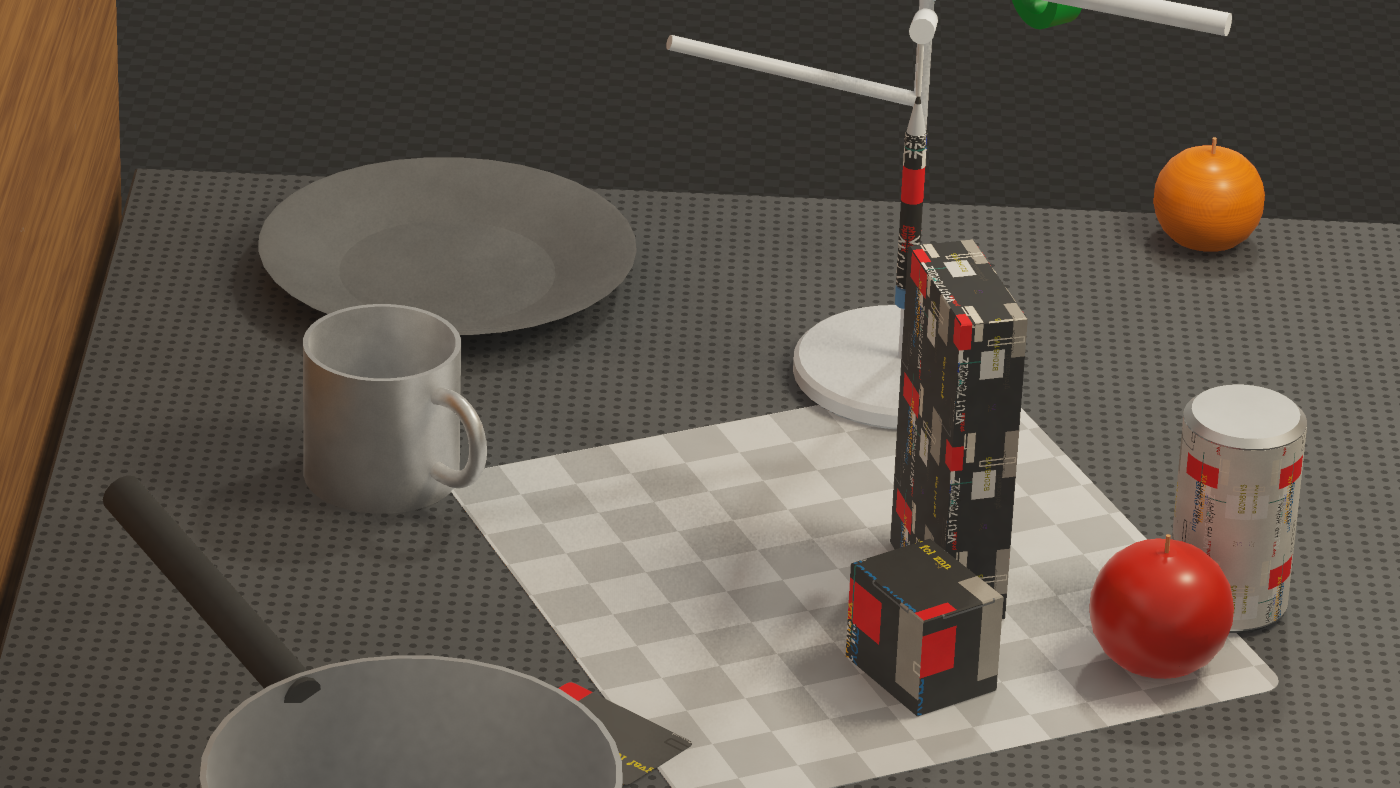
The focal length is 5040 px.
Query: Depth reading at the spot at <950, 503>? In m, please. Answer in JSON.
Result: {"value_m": 2.69}
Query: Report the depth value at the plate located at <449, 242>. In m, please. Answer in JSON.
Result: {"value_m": 3.08}
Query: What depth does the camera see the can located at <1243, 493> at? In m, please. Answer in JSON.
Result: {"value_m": 2.68}
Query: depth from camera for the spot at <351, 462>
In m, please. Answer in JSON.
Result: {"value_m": 2.80}
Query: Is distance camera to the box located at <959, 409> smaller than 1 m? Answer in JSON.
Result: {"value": false}
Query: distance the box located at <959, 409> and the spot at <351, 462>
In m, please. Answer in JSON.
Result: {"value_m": 0.36}
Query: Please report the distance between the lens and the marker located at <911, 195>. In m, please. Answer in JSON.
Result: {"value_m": 2.72}
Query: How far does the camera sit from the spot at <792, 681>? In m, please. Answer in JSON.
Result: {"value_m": 2.68}
